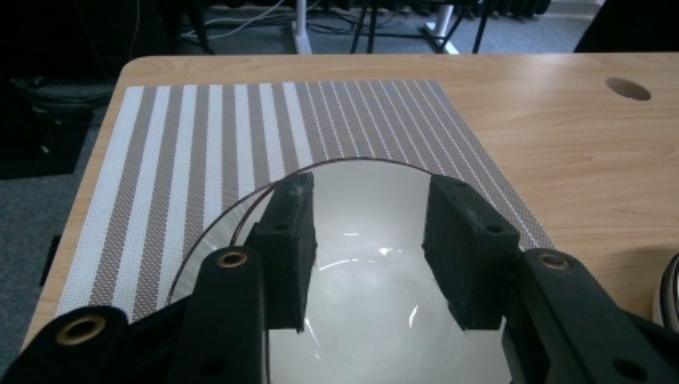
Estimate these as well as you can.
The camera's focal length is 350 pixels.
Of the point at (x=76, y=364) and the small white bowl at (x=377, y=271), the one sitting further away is the small white bowl at (x=377, y=271).
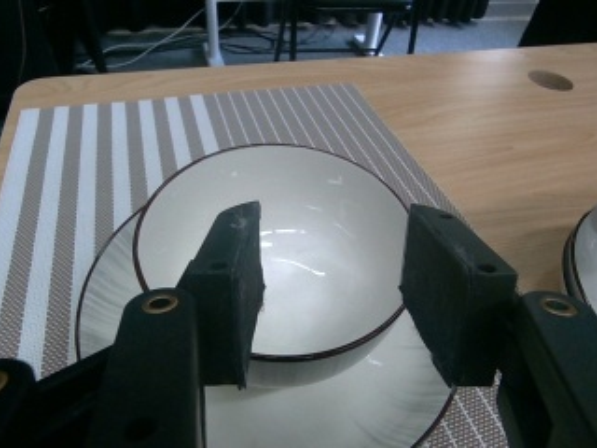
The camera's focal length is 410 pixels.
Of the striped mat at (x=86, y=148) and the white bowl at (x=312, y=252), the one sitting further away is the striped mat.
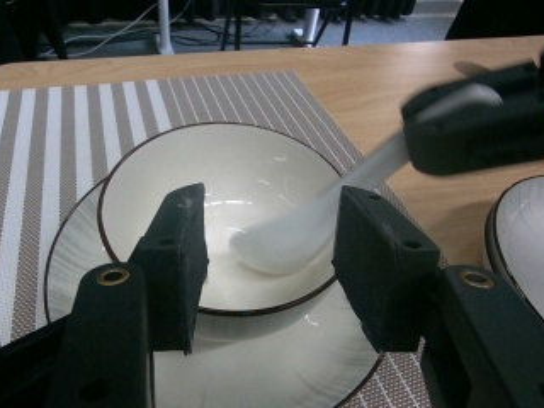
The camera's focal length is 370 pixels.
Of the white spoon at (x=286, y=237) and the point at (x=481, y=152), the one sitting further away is the white spoon at (x=286, y=237).
